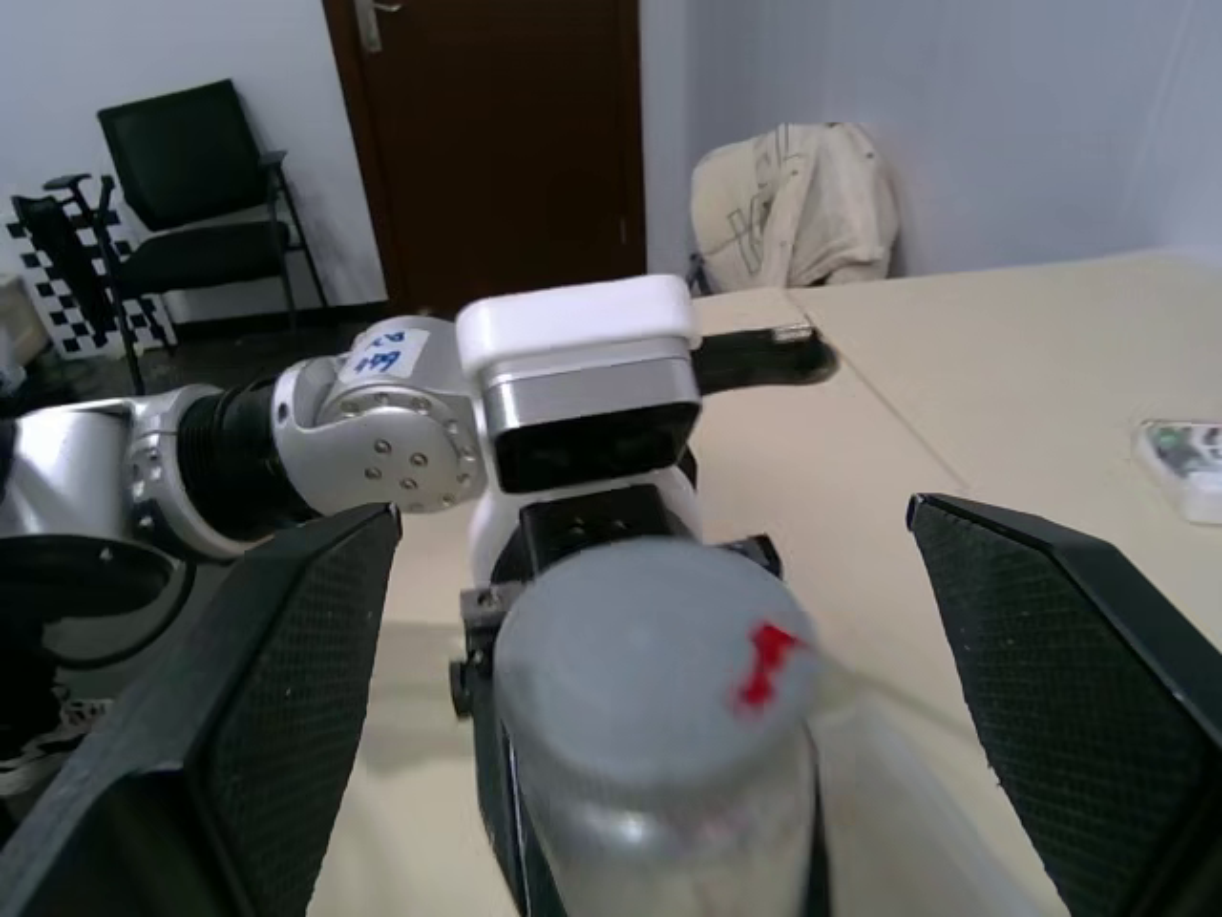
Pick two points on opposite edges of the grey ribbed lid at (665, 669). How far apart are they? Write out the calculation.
True size ≈ 3.9 cm
Endpoints: (495, 669), (814, 669)
Size in pixels = 814 − 495 = 319 px
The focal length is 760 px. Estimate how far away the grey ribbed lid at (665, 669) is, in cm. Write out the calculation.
Distance = focal length × true size ÷ size in pixels = 760 × 3.9 ÷ 319 = 9.3 cm
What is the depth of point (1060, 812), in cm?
7.1
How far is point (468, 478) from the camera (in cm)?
23.9
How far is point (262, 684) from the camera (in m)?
0.06
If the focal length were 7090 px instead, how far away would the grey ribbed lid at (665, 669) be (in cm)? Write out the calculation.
Distance = focal length × true size ÷ size in pixels = 7090 × 3.9 ÷ 319 = 86.7 cm
